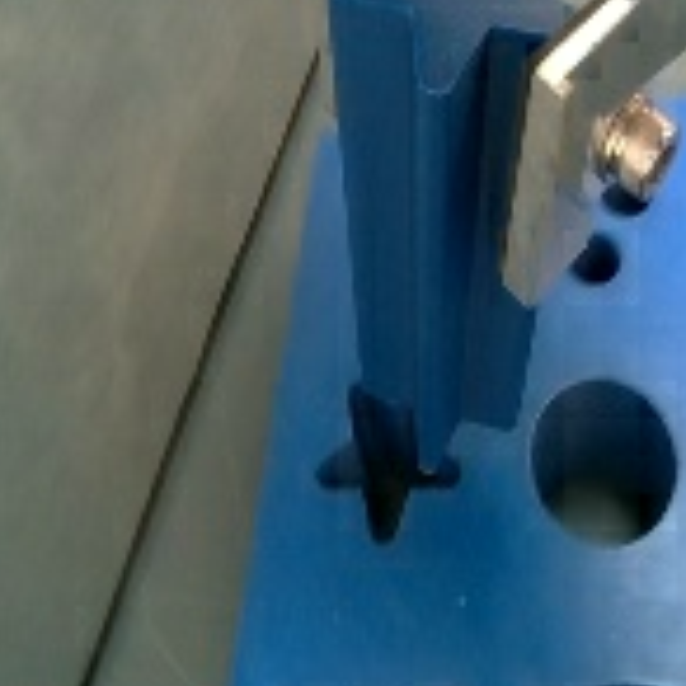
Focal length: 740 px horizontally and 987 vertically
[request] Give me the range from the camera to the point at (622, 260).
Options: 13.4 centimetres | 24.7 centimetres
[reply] 24.7 centimetres
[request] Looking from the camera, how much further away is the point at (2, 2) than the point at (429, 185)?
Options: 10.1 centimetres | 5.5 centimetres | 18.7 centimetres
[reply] 18.7 centimetres
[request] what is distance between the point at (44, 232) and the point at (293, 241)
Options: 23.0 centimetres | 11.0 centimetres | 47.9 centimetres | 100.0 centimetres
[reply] 11.0 centimetres
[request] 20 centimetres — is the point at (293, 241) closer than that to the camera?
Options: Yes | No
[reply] No
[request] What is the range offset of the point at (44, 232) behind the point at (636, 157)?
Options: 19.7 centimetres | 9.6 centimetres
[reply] 19.7 centimetres
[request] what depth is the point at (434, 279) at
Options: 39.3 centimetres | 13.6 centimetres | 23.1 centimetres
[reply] 13.6 centimetres
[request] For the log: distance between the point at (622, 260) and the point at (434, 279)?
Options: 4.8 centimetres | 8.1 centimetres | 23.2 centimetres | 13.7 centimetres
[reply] 13.7 centimetres
